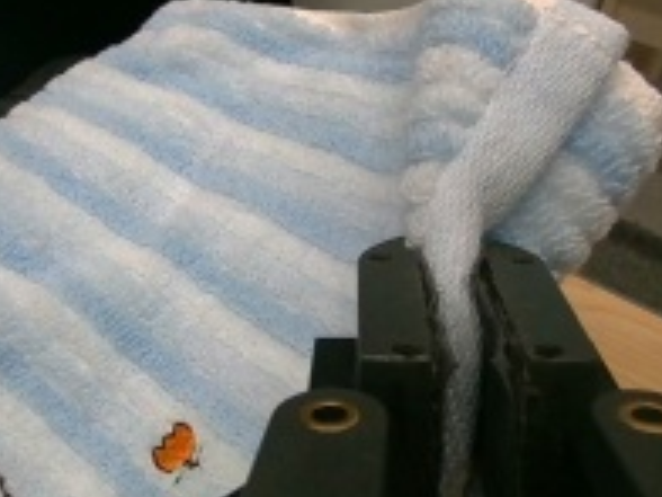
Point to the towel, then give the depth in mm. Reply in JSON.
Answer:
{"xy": [86, 268], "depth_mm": 155}

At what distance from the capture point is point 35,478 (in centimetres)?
11.5

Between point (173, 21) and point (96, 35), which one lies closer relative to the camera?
point (173, 21)

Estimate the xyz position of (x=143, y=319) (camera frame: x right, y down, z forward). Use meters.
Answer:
(-0.036, 0.014, 0.146)

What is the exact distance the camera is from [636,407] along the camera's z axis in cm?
6.8

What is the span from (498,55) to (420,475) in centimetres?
7.8

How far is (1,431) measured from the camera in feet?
0.398

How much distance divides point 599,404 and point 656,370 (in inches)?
14.77

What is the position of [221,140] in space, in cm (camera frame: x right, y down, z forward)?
(-2.6, -2.6, 18.2)

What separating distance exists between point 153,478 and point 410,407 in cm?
5.4

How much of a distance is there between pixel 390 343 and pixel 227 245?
8.8 cm

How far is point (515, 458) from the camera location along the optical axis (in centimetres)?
7.7

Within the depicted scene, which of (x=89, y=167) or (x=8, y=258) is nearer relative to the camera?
(x=8, y=258)

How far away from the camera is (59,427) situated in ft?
0.403

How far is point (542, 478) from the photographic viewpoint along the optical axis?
0.077 metres

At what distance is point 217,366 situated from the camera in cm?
13.6

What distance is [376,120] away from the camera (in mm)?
171
